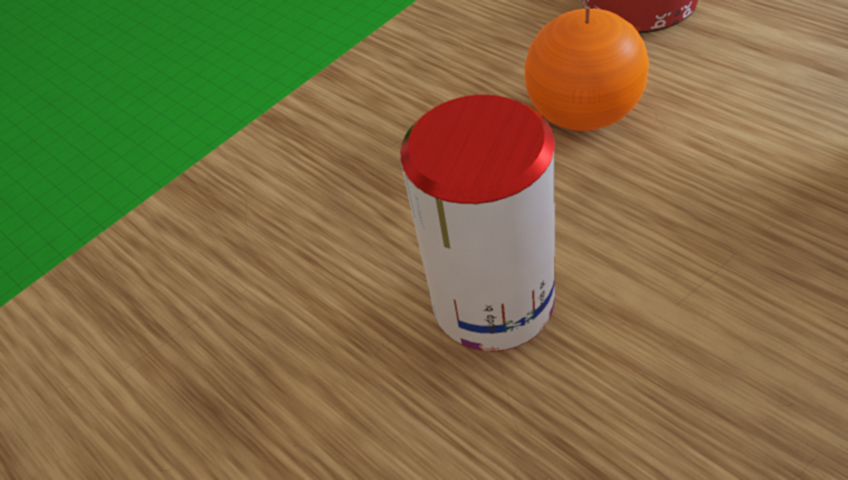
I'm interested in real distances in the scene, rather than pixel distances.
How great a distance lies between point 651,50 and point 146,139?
1.493 m

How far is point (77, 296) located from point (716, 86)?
430 mm

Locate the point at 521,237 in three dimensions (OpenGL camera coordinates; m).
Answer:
(0.042, 0.001, -0.319)

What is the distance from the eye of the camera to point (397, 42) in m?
0.575

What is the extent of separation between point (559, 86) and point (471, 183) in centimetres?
17.0

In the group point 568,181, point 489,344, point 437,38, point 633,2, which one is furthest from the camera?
point 437,38

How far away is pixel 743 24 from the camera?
20.96 inches

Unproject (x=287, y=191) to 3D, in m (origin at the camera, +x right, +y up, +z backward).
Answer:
(-0.089, 0.032, -0.485)

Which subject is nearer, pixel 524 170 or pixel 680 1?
pixel 524 170

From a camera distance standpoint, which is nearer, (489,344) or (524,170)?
(524,170)

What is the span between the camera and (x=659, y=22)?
53.0cm

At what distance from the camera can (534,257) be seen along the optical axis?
1.103 ft

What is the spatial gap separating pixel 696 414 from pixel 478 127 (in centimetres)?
17.1

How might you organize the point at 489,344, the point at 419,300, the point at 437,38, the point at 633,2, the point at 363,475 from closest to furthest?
the point at 363,475
the point at 489,344
the point at 419,300
the point at 633,2
the point at 437,38

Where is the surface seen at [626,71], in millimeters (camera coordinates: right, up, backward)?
(119, 99, -435)

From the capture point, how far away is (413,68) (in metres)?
0.551

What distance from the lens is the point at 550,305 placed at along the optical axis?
0.383 m

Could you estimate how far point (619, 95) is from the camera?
0.440m

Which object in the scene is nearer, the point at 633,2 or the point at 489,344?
the point at 489,344

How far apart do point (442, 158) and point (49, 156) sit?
1732 mm

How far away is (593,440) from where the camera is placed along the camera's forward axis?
35.0cm

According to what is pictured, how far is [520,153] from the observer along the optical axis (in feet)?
1.002

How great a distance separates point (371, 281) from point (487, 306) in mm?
98
